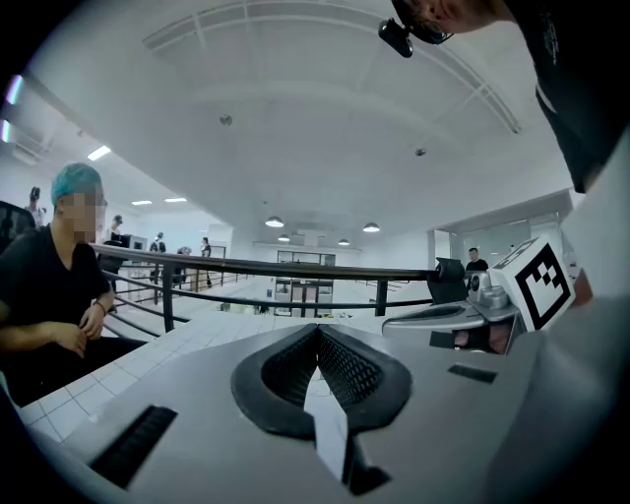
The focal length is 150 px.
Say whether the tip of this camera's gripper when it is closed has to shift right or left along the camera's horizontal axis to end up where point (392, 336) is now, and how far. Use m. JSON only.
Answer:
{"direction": "right", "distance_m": 0.072}

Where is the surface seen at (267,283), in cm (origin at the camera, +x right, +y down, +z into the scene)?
(-237.8, 156.2, 701.7)

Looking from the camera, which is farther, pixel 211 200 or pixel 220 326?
pixel 211 200

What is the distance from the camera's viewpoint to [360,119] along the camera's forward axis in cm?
208.1

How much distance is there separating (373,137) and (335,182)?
1.706 m

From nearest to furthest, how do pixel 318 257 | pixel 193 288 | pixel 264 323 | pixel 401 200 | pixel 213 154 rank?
pixel 264 323, pixel 213 154, pixel 193 288, pixel 401 200, pixel 318 257

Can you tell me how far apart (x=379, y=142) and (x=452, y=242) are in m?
4.129

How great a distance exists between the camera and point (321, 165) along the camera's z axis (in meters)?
3.380

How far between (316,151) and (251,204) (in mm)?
3198

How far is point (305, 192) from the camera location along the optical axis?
14.713ft

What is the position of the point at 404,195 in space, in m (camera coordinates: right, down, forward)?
(2.770, -1.789, 4.119)

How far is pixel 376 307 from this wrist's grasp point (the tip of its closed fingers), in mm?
934

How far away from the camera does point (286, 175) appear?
3.723m

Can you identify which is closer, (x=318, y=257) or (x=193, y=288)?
(x=193, y=288)

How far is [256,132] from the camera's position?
7.695 ft

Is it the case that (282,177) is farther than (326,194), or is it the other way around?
(326,194)

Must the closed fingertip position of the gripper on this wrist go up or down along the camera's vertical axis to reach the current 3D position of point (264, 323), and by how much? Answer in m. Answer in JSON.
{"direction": "down", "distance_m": 0.254}

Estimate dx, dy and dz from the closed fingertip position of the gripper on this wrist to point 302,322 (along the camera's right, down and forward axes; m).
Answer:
(-0.068, 0.269, 0.533)

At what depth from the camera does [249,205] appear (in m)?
4.952

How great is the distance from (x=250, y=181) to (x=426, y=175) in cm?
479.9

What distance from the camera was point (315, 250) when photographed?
6865 millimetres

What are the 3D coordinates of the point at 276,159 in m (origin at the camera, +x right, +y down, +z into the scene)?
(-0.944, -2.199, 3.154)

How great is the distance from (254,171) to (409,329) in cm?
433.9

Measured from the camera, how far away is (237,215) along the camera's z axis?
4.579m

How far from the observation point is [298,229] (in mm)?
6568

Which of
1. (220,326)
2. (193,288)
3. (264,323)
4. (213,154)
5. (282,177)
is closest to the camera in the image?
(220,326)

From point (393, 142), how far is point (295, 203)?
11.672 feet
